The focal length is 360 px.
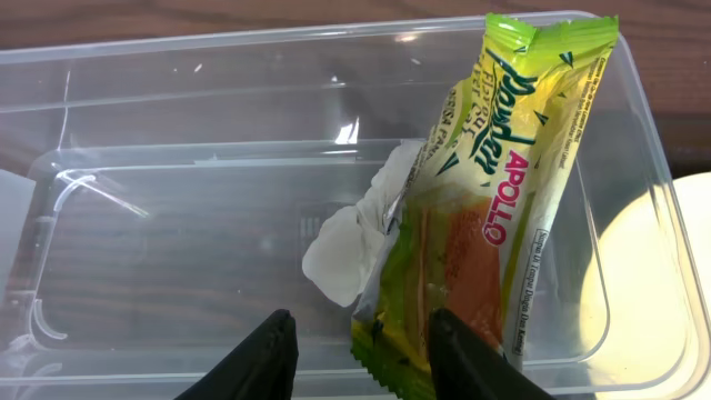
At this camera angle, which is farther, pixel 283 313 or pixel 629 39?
pixel 629 39

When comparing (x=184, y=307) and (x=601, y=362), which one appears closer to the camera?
(x=601, y=362)

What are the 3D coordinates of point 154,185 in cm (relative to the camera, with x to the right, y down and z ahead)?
(-13.4, -1.0, 23.7)

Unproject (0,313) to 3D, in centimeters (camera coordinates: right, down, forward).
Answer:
(-21.1, 6.7, 21.1)

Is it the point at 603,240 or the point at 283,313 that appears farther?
the point at 603,240

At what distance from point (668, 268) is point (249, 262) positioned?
0.23 m

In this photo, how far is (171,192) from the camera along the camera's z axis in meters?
0.23

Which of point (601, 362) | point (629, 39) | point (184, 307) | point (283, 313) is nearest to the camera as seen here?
point (283, 313)

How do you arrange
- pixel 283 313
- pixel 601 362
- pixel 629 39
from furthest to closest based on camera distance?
pixel 629 39, pixel 601 362, pixel 283 313

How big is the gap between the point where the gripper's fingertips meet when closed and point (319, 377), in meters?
0.11

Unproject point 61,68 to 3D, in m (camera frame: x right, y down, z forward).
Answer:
(-0.129, -0.058, 0.155)

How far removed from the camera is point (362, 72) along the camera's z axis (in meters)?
0.17

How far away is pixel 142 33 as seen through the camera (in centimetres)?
28.3

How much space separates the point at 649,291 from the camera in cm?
19.1

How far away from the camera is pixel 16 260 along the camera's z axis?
215mm

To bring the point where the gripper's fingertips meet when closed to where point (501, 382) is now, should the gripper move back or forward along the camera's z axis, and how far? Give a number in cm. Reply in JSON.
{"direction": "back", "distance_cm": 3.6}

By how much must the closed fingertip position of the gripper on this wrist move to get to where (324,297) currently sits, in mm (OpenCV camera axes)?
(-18, 22, 113)

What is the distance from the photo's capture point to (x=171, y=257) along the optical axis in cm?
22.1

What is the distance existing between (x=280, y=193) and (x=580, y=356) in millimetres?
191

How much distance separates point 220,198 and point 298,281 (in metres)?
0.07

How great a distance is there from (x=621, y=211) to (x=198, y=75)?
0.23m

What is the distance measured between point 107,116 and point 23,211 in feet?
0.28

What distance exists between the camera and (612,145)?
0.22m

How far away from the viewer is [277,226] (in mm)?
223

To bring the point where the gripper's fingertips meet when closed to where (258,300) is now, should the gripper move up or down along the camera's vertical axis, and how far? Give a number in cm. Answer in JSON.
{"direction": "down", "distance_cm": 2.5}

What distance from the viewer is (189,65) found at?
0.16 metres

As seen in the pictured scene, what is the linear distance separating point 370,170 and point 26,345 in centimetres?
22.8
